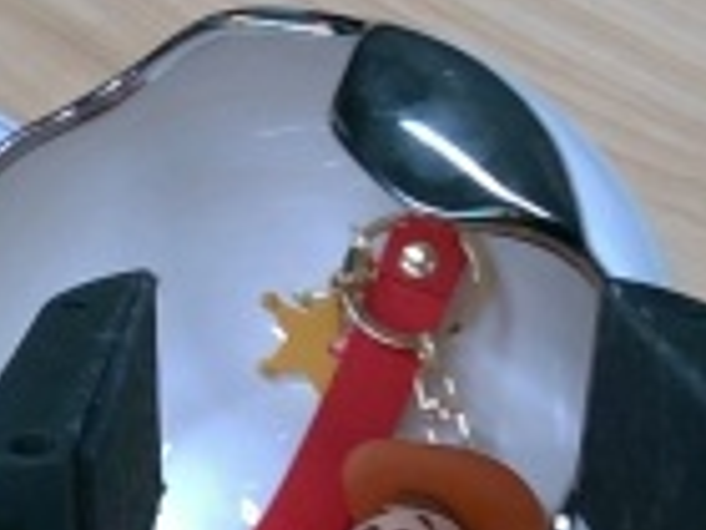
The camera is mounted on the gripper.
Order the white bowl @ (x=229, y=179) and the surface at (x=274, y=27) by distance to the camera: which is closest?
surface at (x=274, y=27)
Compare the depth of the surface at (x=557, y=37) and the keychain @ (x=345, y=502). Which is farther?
surface at (x=557, y=37)
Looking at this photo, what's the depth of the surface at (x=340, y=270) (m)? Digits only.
0.231
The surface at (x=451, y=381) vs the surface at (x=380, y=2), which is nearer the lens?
surface at (x=451, y=381)
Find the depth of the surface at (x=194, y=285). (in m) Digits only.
0.236
